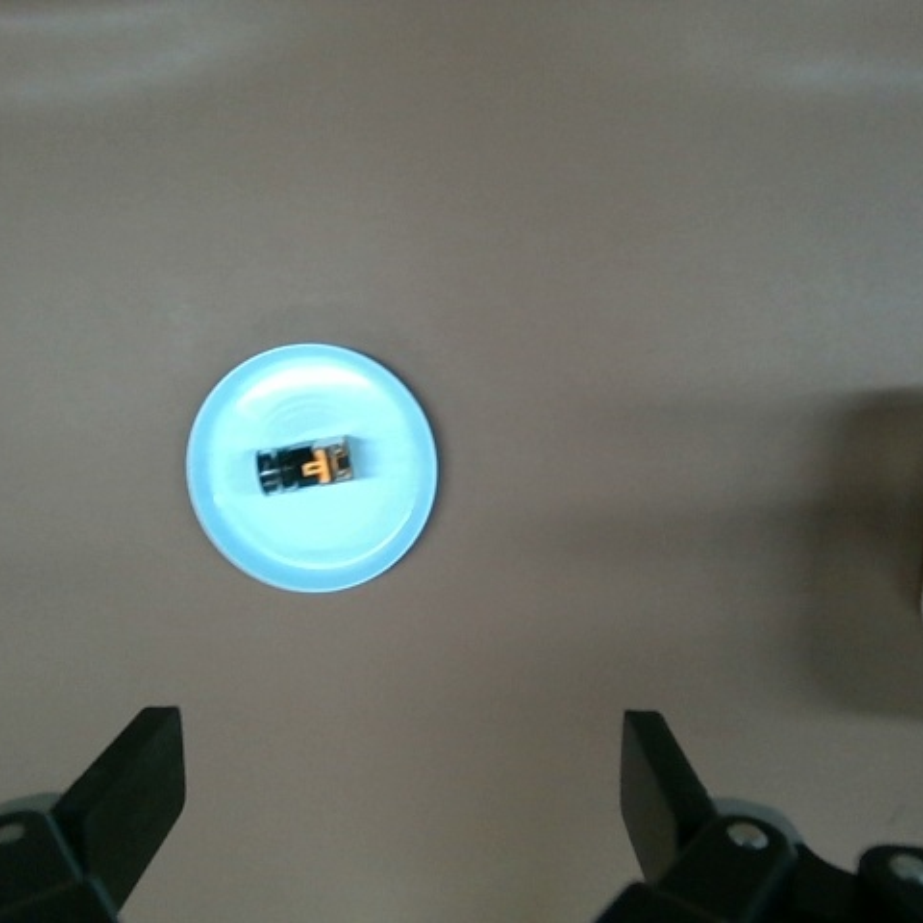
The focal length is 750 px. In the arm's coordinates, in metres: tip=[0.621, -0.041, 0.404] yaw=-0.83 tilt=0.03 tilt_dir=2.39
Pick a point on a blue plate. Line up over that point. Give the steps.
Blue plate: at (314, 539)
Spot straight below the gripper: (455, 503)
Gap right in the picture ≈ -0.109 m
Gap up in the picture ≈ -0.025 m
Picture right, in the arm's axes = (cos(yaw), sin(yaw)) = (cos(-0.83), sin(-0.83)) = (0.675, -0.738)
Picture up, in the arm's axes = (-sin(yaw), cos(yaw)) = (0.738, 0.675)
Move = gap right × picture right + gap up × picture up = -0.109 × (0.675, -0.738) + (-0.025) × (0.738, 0.675) = (-0.092, 0.064) m
New position = tip + move = (0.621, -0.041) + (-0.092, 0.064) = (0.529, 0.023) m
Distance to move = √((-0.092)² + 0.064²) = 0.112 m
Lined up to begin with (within 0.02 m)? 0.112 ≥ 0.02, so no
